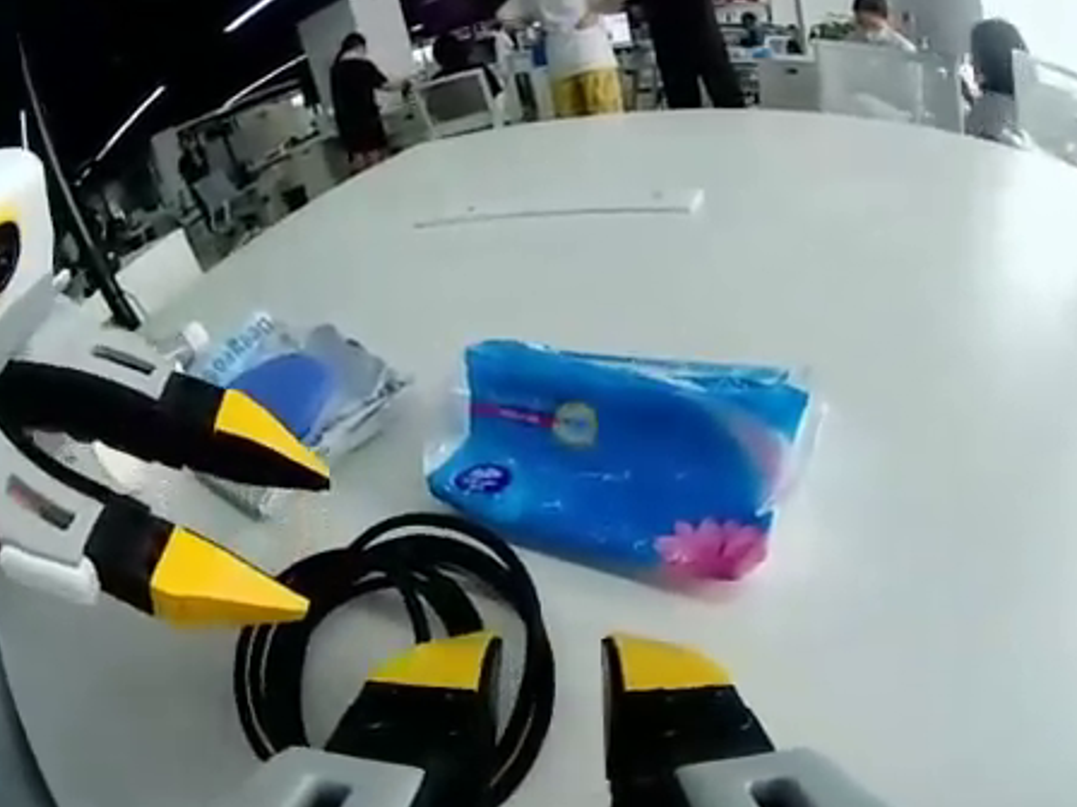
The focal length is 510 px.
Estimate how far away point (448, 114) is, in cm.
264.7
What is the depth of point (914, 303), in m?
0.239
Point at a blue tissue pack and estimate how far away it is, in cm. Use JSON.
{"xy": [614, 462], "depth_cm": 18.6}
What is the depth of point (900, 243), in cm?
29.6
